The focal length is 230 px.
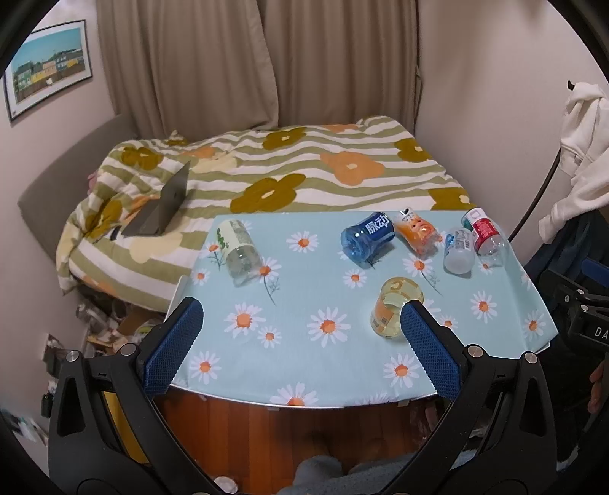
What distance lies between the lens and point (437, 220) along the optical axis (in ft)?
1.595

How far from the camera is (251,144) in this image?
1.269 meters

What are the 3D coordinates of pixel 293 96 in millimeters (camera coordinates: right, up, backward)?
(-62, 932, -1402)

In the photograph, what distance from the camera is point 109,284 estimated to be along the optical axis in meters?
0.704

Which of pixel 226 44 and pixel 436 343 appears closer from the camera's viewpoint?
pixel 436 343

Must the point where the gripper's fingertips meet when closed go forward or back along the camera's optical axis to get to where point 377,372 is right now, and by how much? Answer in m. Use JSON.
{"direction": "forward", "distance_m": 0.143}

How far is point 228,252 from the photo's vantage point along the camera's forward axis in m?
0.380

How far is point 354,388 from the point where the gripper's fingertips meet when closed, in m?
0.228

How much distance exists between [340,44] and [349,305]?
1534 millimetres

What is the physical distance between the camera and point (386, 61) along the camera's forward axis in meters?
1.208

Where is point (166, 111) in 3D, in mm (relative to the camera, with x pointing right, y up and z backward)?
(-1009, 907, -1359)

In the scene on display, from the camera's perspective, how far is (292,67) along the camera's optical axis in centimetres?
125.3

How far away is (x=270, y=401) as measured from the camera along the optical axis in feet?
0.832

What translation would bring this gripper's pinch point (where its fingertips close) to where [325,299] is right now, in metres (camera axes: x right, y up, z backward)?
(0.037, -0.072, -0.241)

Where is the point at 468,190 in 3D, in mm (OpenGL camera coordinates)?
(837, 215, -959)

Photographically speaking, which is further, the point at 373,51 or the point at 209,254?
the point at 373,51

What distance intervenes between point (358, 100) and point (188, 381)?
1767mm

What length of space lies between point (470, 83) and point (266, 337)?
1290 mm

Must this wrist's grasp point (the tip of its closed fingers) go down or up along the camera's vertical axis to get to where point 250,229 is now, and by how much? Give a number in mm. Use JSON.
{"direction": "up", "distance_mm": 44}

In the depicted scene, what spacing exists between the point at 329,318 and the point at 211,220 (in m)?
0.624

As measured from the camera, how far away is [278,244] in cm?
46.6

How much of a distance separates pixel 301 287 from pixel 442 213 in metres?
0.392

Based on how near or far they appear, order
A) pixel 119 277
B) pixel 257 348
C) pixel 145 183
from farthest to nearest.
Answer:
1. pixel 145 183
2. pixel 119 277
3. pixel 257 348

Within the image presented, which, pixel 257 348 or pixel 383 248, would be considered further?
pixel 383 248

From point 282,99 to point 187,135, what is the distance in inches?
31.18

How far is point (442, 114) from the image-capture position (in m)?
1.052

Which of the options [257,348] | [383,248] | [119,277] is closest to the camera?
[257,348]
